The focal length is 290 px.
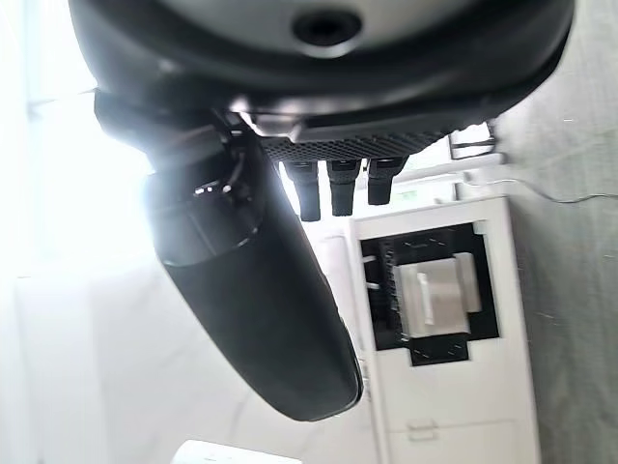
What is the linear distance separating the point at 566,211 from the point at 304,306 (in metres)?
1.299

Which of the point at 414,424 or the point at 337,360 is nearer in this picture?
the point at 337,360

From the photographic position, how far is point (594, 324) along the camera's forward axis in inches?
37.60

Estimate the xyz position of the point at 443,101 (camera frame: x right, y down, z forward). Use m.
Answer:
(0.025, -0.026, 0.054)

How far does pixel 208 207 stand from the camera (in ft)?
0.207

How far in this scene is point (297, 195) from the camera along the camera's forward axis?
6.36 inches

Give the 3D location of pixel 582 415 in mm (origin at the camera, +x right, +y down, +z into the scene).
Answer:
(999, 634, 1050)

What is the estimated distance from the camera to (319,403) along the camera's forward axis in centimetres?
9.1

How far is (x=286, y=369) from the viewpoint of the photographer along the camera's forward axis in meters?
0.082

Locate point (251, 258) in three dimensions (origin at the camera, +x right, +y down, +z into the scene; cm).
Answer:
(-1.4, 0.4, 6.8)

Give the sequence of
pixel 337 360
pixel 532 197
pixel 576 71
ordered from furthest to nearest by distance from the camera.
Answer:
pixel 532 197 → pixel 576 71 → pixel 337 360

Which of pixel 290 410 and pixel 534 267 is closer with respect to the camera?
pixel 290 410

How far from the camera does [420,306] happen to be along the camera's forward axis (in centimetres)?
110.0

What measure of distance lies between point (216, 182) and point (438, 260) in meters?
1.164

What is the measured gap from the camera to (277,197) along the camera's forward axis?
71 millimetres

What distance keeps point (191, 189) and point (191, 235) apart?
0.010m

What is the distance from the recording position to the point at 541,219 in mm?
1141

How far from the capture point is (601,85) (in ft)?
2.676

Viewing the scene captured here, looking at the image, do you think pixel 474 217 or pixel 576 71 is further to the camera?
pixel 474 217

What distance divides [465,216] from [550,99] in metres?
0.527

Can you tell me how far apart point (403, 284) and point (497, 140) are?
0.847m

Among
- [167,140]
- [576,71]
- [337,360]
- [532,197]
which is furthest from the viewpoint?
[532,197]
